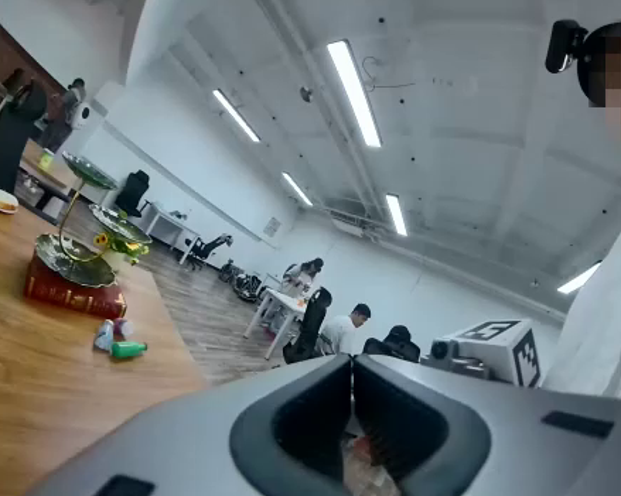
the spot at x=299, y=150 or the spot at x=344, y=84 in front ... The spot at x=344, y=84.
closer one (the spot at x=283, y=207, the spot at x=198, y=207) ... The spot at x=198, y=207.
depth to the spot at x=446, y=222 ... 4.03 m.
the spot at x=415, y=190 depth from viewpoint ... 3.78 m.
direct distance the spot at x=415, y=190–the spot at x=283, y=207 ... 3.78 m.
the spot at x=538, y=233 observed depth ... 2.56 m.
